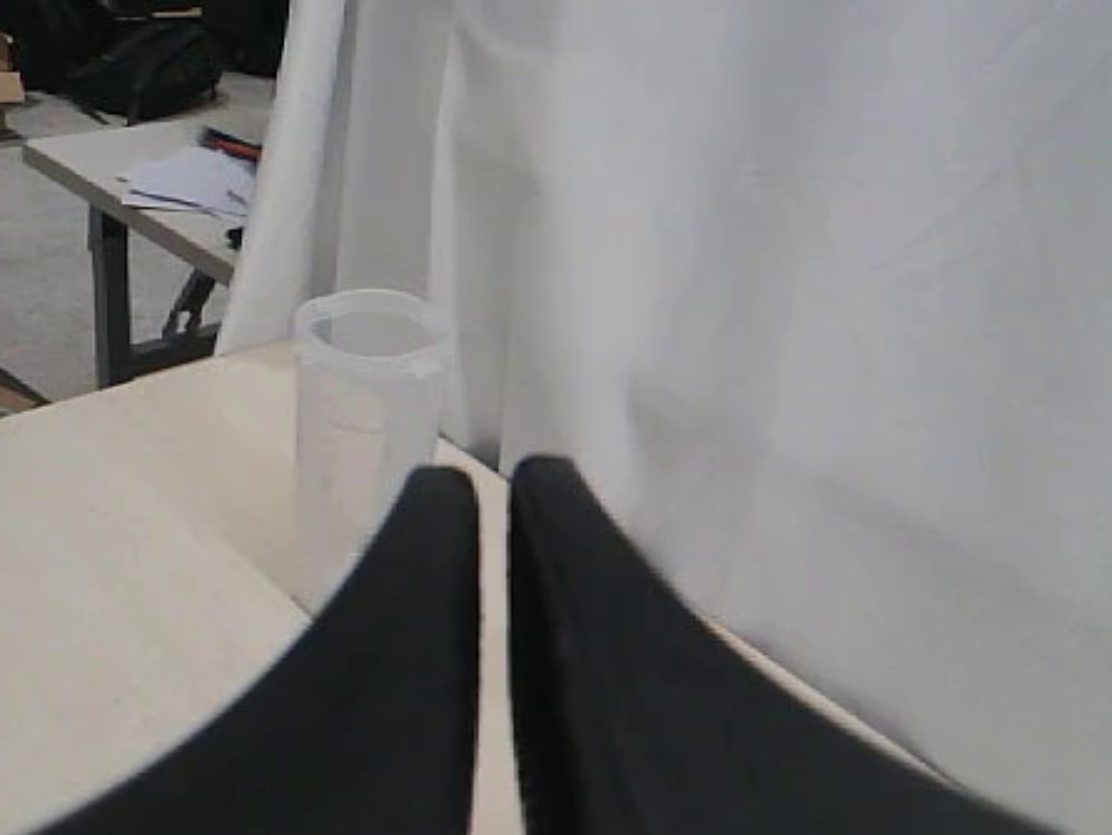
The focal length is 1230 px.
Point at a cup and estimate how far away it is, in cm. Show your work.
Location: (372, 449)
Edges: (296, 450), (431, 451)
Size in the image = √((431 - 296)² + (451 - 450)²) = 135 px
Real size ≈ 7.1 cm
Depth = focal length · real size / size in the image = 1230 · 7.1 / 135 = 64.7 cm
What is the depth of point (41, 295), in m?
2.996
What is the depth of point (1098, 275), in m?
0.545
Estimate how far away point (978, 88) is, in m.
0.572
